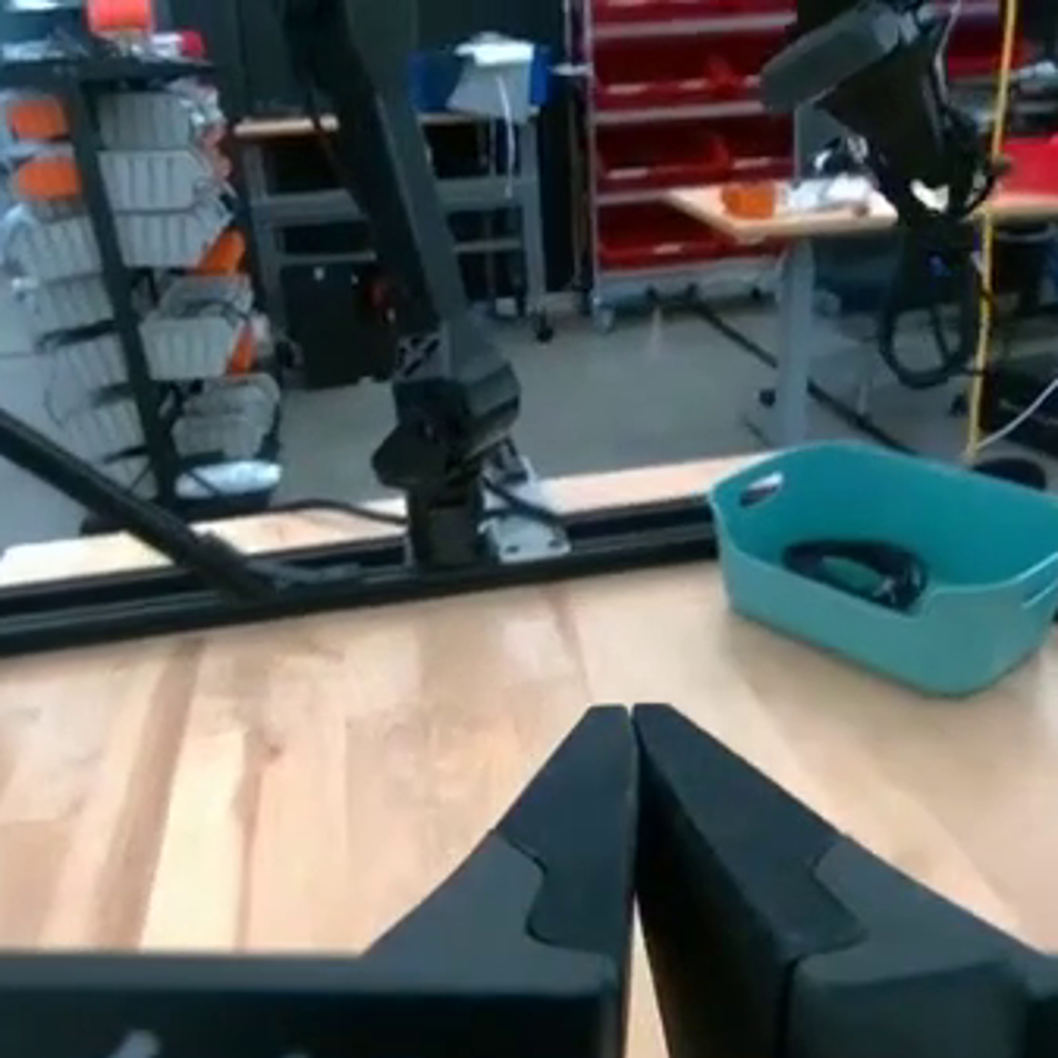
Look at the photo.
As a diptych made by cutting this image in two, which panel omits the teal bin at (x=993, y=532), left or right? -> left
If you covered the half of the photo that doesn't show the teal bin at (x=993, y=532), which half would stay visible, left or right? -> right
